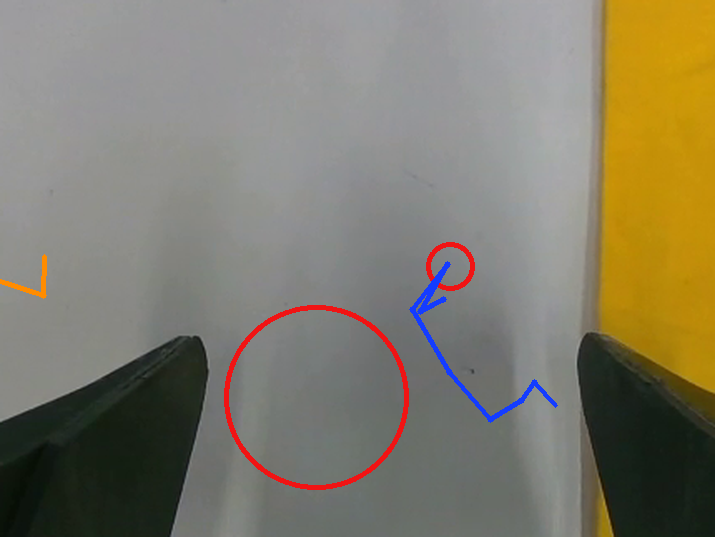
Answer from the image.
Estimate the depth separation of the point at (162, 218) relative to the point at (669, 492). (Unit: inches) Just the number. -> 4
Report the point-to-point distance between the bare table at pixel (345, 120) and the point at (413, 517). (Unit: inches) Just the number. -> 5
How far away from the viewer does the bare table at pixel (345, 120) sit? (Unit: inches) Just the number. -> 8
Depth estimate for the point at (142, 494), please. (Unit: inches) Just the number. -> 5
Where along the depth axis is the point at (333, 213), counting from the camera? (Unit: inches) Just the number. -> 8
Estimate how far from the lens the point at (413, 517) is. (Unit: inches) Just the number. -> 7
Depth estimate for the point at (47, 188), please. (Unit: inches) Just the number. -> 8
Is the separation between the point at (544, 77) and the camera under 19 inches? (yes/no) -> Yes
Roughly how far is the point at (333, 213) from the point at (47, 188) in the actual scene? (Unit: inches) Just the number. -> 4
